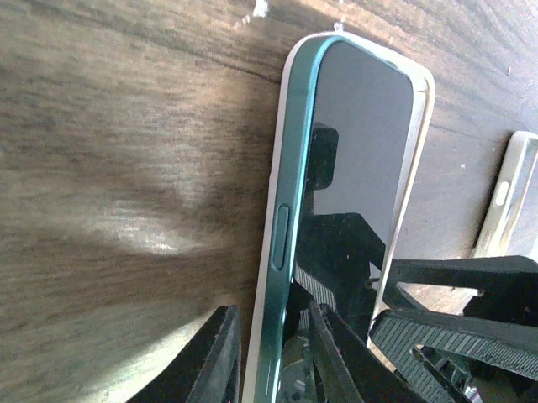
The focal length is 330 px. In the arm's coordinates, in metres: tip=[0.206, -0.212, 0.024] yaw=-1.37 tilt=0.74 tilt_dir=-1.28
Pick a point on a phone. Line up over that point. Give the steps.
Phone: at (356, 105)
Going straight down, the gripper lands at: (274, 324)
Gap right in the image ≈ 0.036 m
Gap up in the image ≈ 0.058 m
Image right, in the arm's axes = (cos(yaw), sin(yaw)) = (cos(-1.37), sin(-1.37)) = (0.199, -0.980)
Image up, in the arm's axes = (-sin(yaw), cos(yaw)) = (0.980, 0.199)
Move = gap right × image right + gap up × image up = 0.036 × (0.199, -0.980) + 0.058 × (0.980, 0.199) = (0.064, -0.024) m
Target = tip + move = (0.206, -0.212) + (0.064, -0.024) = (0.270, -0.236) m
Length of the move = √(0.064² + (-0.024)²) = 0.068 m
Lined up before the move (within 0.02 m)? 0.068 ≥ 0.02, so no
